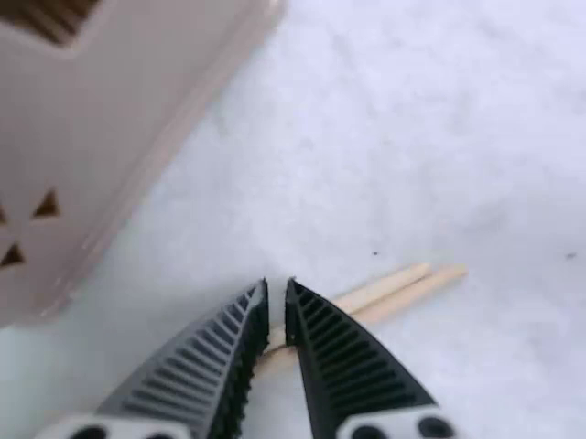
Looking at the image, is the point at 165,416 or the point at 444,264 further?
the point at 444,264

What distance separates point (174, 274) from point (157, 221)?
1.9 cm

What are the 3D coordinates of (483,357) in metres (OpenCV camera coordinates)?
(0.058, 0.042, 0.127)

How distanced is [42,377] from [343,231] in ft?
0.404

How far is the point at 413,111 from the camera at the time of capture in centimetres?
12.4

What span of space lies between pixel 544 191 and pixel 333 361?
80mm

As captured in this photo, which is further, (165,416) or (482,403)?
(482,403)

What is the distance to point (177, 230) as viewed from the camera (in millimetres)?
139

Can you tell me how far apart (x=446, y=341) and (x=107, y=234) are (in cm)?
11.5

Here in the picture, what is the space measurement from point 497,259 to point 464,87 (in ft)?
0.170

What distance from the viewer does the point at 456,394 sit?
12.9cm

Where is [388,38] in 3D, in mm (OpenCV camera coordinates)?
(28, -54, 124)

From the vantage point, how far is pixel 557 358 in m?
0.123

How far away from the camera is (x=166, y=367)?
9.3 centimetres

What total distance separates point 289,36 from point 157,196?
6.7cm

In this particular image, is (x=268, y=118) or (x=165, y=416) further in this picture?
(x=268, y=118)

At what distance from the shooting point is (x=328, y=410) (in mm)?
84

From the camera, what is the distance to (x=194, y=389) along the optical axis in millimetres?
87

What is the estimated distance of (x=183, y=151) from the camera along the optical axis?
0.445 ft

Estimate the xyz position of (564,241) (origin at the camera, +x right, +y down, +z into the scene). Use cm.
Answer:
(7.9, 0.6, 12.1)

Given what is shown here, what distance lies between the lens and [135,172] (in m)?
0.130
